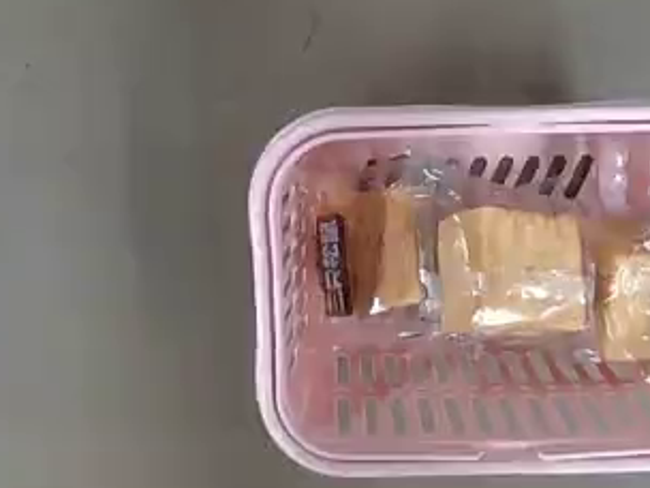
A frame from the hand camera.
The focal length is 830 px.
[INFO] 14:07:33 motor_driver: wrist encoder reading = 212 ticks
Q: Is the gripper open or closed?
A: Can't tell; no gripper is visible.
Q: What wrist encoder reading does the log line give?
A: The log line gives a wrist encoder reading of 212 ticks.
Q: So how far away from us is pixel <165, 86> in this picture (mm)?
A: roughly 558 millimeters
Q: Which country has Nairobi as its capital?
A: Kenya
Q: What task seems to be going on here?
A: It looks like wrapped food packs are being put into or taken out of a basket, though the photo doesn't show which.
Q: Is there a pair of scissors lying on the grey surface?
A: No, there isn't.
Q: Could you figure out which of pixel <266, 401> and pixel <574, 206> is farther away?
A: pixel <574, 206>
